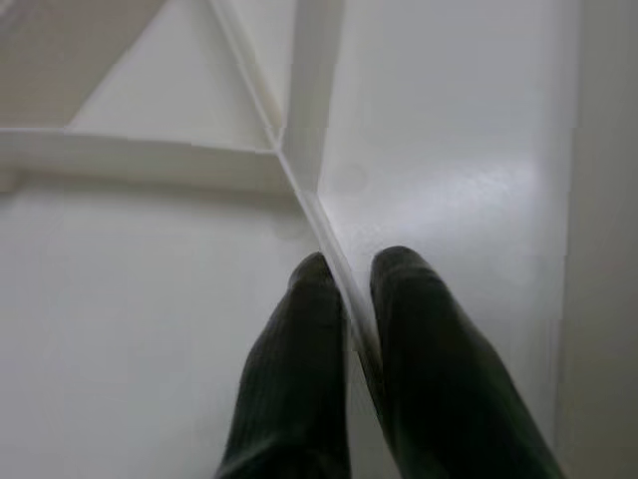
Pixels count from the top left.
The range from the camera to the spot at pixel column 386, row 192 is 11.6 centimeters.
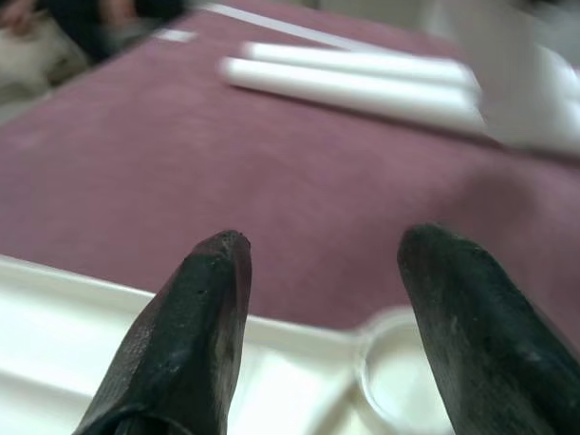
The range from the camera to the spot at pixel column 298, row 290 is 24.9 centimeters.
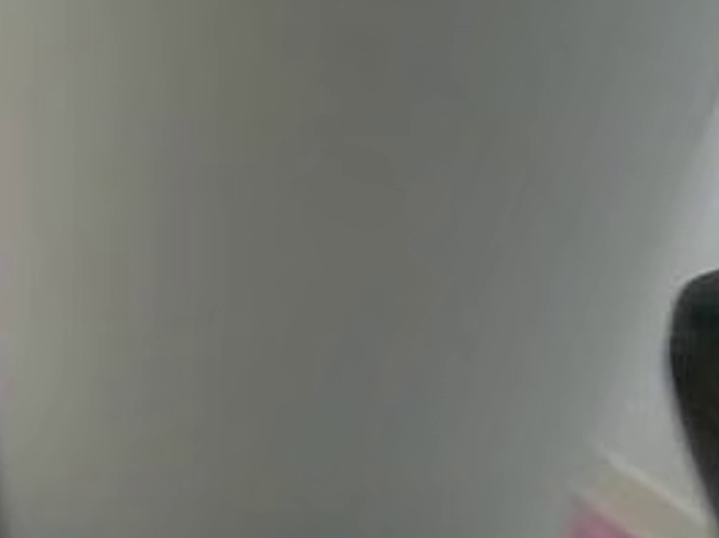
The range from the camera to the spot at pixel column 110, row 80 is 5.1 centimeters.
